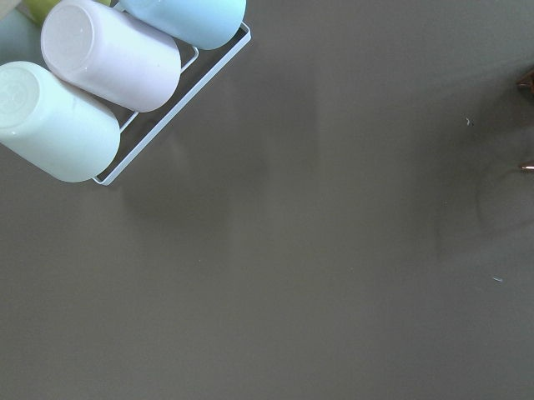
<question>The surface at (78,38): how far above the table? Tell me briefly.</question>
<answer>It's 15.6 cm up.</answer>
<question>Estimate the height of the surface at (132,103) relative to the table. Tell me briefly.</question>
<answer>It's 9.7 cm up.</answer>
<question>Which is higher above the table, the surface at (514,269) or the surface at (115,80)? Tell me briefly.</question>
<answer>It's the surface at (115,80).</answer>
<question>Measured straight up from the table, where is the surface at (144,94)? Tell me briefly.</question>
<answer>Its height is 10.3 cm.</answer>
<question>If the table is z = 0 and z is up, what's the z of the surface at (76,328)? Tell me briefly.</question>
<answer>It's 0.0 cm up.</answer>
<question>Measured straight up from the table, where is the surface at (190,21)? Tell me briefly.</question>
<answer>Its height is 11.9 cm.</answer>
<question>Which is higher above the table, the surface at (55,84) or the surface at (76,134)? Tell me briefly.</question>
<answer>It's the surface at (55,84).</answer>
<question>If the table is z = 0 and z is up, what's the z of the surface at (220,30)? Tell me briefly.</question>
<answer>It's 10.0 cm up.</answer>
